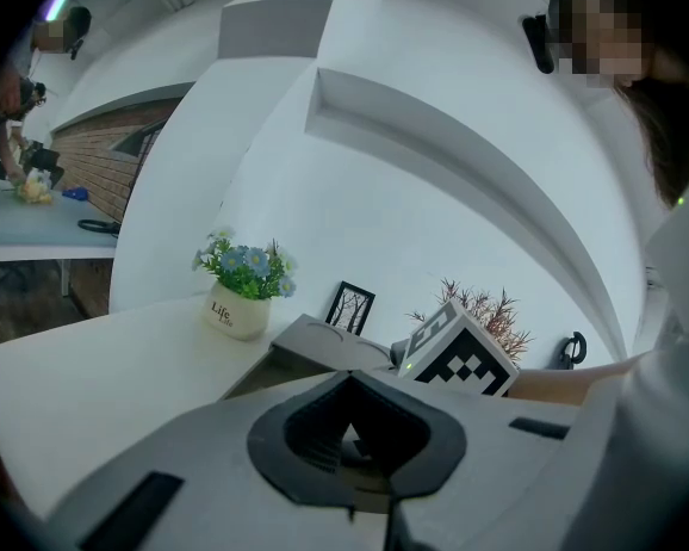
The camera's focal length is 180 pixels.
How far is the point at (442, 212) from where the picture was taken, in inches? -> 21.8 inches.
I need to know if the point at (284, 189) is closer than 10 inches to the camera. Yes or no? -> No.
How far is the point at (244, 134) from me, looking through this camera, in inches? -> 13.3 inches.
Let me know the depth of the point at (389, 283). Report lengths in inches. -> 21.8 inches.
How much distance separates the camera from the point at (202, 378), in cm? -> 16.5 centimetres.
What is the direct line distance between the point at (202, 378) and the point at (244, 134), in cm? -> 49.8 centimetres.
